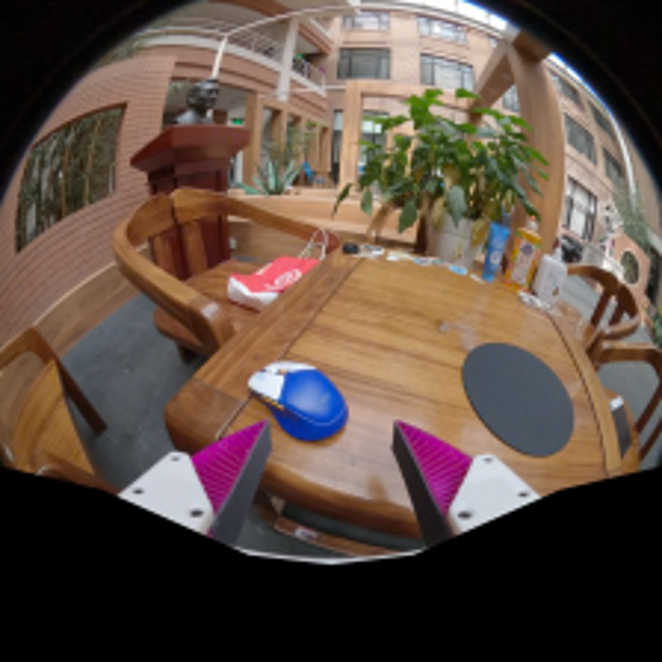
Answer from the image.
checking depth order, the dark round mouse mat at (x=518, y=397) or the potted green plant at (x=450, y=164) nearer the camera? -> The dark round mouse mat.
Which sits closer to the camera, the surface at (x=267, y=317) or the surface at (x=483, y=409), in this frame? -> The surface at (x=483, y=409).
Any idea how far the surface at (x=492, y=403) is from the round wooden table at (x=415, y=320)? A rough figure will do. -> 19 centimeters.
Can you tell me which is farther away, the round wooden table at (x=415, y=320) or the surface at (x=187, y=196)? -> The surface at (x=187, y=196).
